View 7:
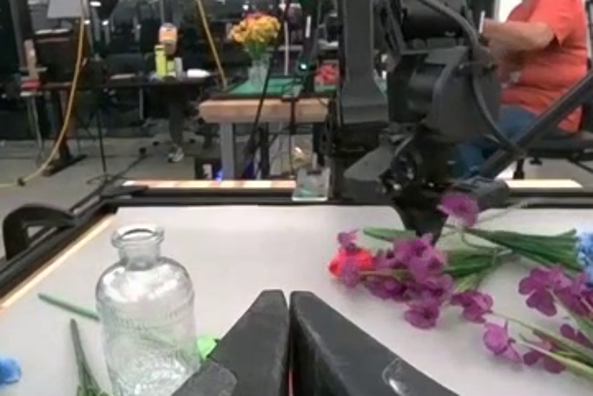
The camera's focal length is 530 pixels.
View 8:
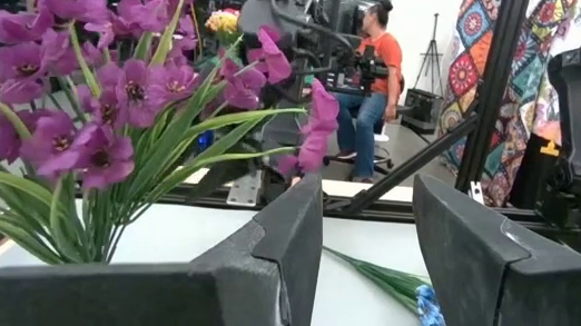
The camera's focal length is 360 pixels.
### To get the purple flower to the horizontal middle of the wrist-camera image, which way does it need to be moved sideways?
right

